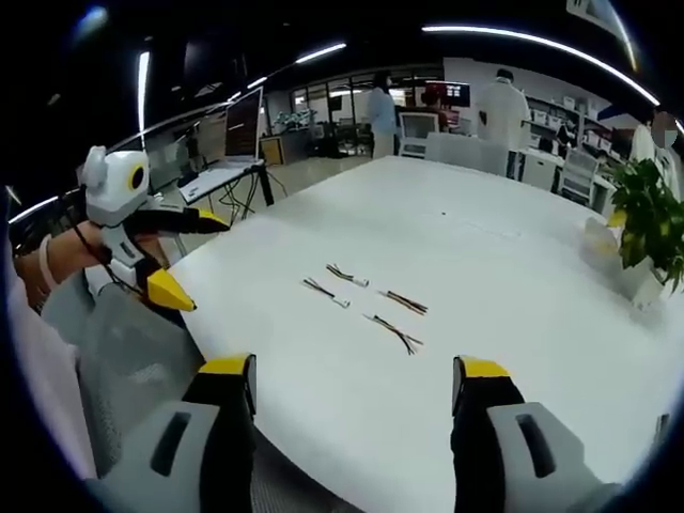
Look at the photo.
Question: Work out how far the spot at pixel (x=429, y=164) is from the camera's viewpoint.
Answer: 101.4 centimetres

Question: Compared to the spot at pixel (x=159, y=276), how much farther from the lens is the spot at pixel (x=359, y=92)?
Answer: 442.0 centimetres

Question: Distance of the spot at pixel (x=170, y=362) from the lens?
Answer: 22.0 centimetres

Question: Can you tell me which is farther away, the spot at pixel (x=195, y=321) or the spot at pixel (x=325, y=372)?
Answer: the spot at pixel (x=195, y=321)

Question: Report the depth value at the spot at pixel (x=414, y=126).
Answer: 247.5 centimetres

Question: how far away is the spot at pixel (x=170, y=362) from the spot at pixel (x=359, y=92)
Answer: 616.2 centimetres

